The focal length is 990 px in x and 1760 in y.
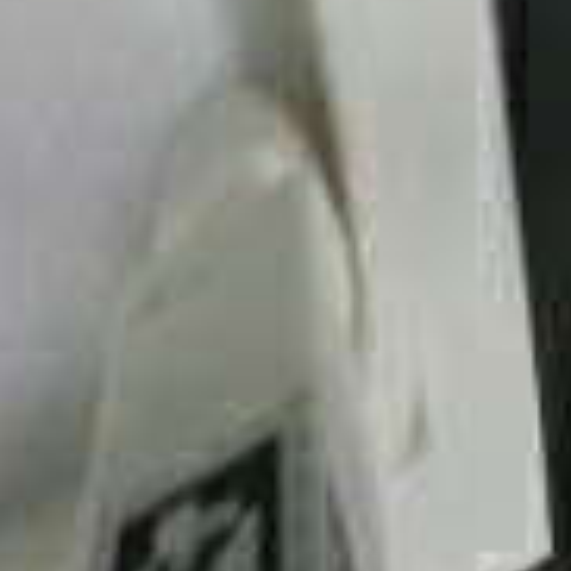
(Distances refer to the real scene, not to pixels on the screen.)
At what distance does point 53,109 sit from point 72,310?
22 millimetres

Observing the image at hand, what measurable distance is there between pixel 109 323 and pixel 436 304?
0.063 meters

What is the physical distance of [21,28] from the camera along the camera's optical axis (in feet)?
0.591

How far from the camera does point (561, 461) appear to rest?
215 mm

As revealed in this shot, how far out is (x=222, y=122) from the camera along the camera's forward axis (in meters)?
0.178

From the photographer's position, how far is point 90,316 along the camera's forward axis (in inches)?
7.56

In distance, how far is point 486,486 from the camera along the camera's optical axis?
18.2cm

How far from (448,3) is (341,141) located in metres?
0.022

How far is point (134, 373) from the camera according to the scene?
136 mm

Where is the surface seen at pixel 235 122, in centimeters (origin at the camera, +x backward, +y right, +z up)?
(-17.7, -0.9, 1.6)

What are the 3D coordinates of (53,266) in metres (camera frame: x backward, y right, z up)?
(-0.189, -0.044, 0.002)

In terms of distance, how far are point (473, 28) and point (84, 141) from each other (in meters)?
0.072

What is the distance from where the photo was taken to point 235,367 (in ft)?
0.413

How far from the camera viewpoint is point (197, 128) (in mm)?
182

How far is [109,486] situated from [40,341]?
7.4 centimetres

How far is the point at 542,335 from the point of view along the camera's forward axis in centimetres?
20.8

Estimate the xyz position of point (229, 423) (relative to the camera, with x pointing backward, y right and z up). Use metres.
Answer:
(-0.119, -0.007, -0.009)

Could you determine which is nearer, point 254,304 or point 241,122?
point 254,304

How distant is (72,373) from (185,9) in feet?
0.150
